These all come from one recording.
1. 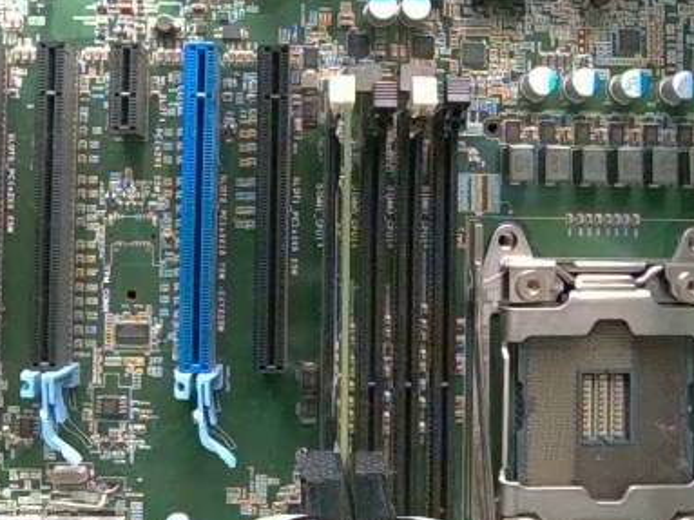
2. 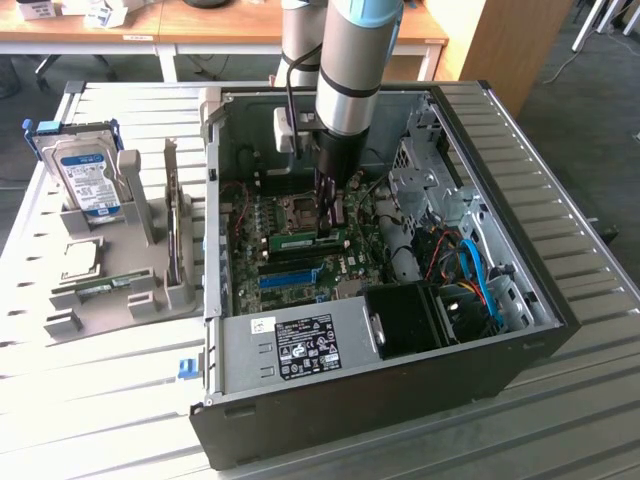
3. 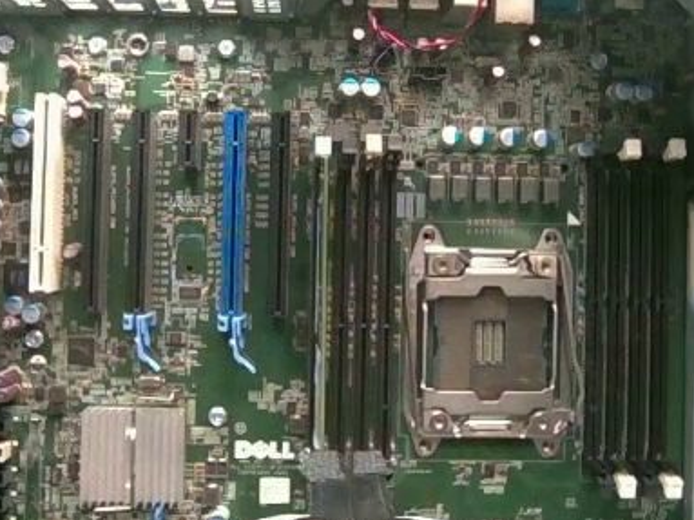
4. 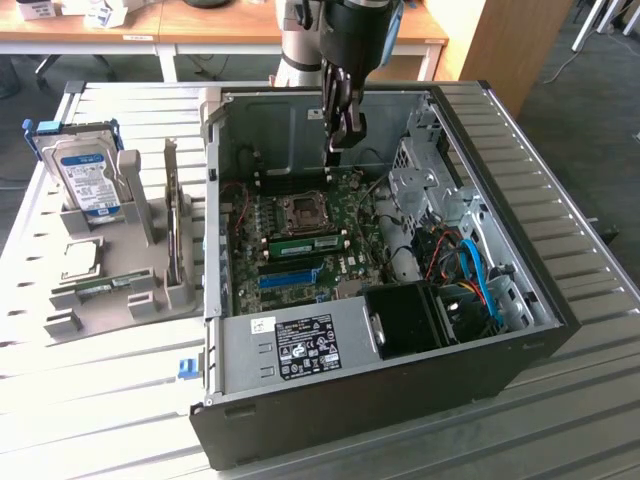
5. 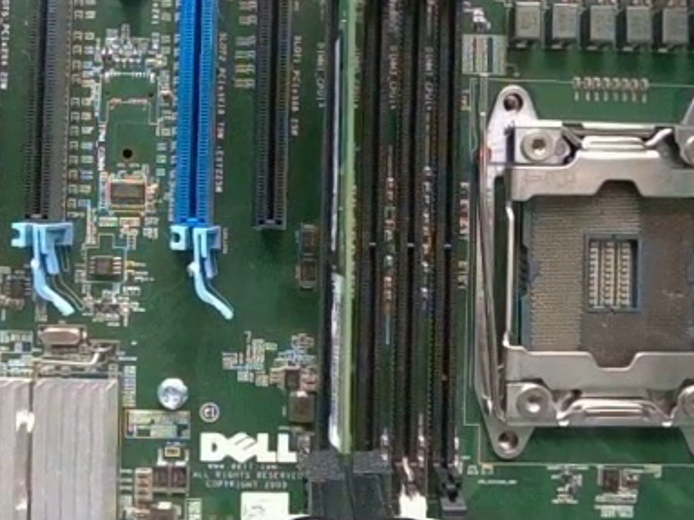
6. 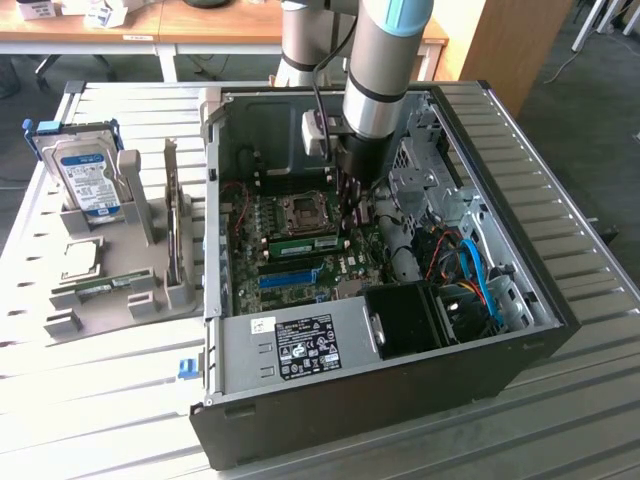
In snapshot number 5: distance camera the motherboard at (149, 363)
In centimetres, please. 19.6
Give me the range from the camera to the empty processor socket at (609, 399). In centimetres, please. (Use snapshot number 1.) 21.0
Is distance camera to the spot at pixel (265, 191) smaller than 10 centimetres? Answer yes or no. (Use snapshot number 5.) No
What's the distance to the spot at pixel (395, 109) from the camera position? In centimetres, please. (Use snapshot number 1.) 18.5
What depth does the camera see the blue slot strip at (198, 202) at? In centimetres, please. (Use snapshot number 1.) 19.4
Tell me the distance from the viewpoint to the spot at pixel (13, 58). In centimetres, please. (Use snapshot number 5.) 18.8
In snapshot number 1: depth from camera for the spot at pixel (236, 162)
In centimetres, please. 20.2
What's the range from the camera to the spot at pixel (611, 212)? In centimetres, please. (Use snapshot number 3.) 33.0
